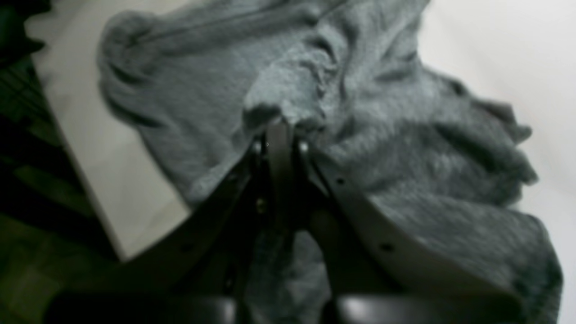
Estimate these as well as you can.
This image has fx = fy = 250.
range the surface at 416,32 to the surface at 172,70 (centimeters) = 26
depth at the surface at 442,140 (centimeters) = 19
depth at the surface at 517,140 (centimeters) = 19
